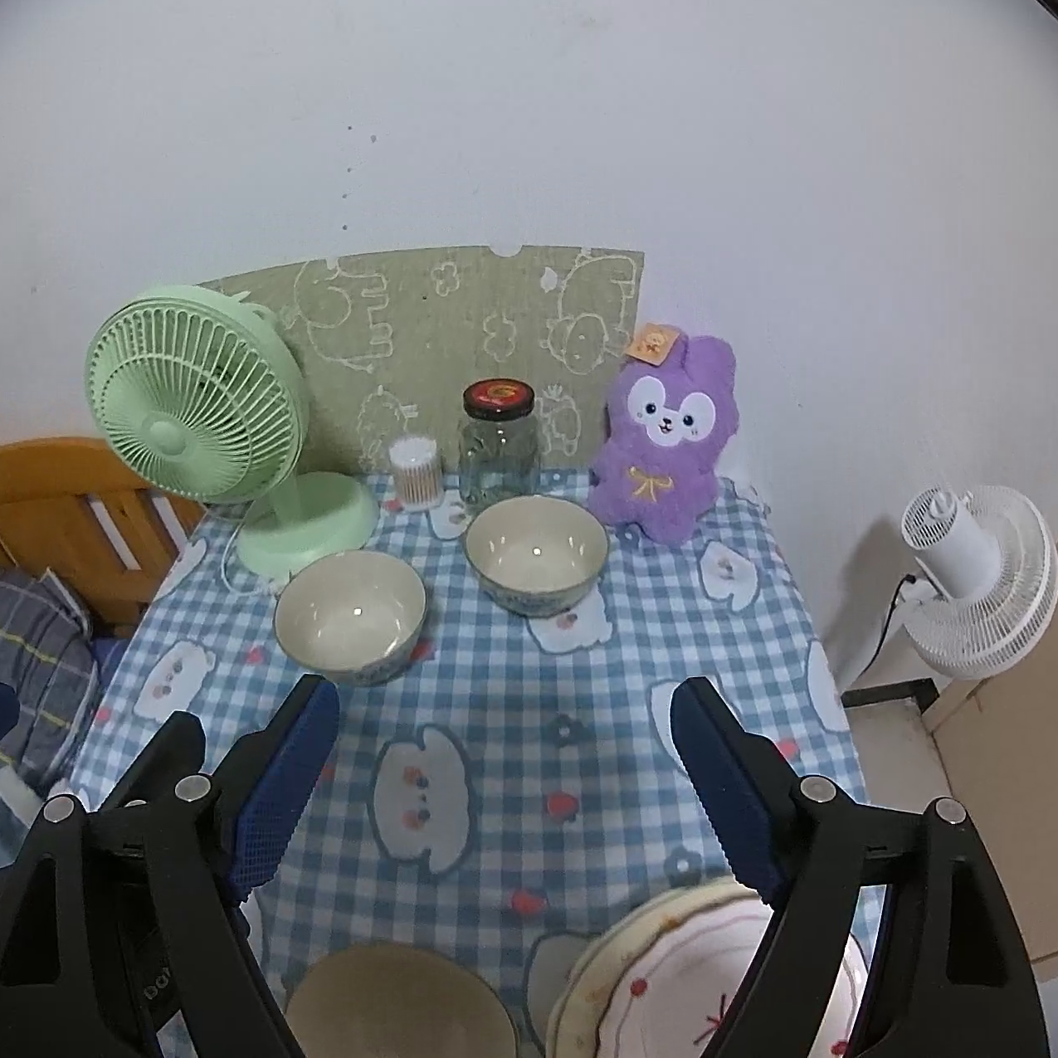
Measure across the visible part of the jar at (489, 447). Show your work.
True size ≈ 8.1 cm
Endpoints: (460, 447), (539, 447)
Size in the image = 539 − 460 = 79 px
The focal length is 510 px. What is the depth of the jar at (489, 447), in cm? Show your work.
Distance = focal length × true size / size in the image = 510 × 8.1 / 79 = 52.3 cm
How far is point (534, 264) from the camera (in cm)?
45.4
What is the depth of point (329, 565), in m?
0.426
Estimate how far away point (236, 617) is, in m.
0.462
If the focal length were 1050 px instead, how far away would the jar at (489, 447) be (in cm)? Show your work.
Distance = focal length × true size / size in the image = 1050 × 8.1 / 79 = 107.7 cm
